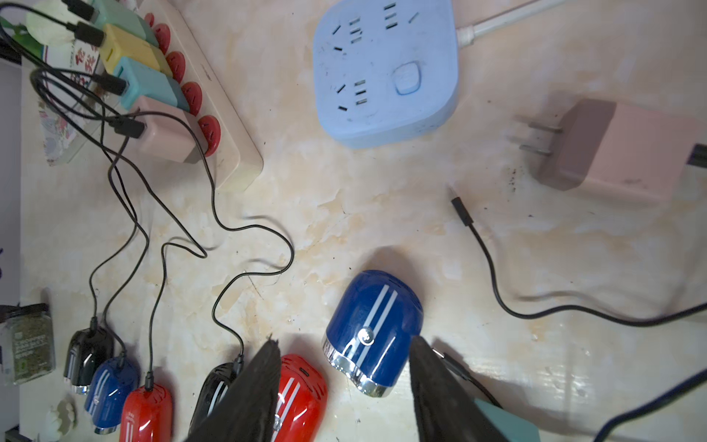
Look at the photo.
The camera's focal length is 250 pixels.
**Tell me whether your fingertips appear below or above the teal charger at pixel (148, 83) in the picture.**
below

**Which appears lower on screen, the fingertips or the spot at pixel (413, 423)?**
the spot at pixel (413, 423)

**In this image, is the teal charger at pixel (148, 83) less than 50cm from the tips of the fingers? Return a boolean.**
true

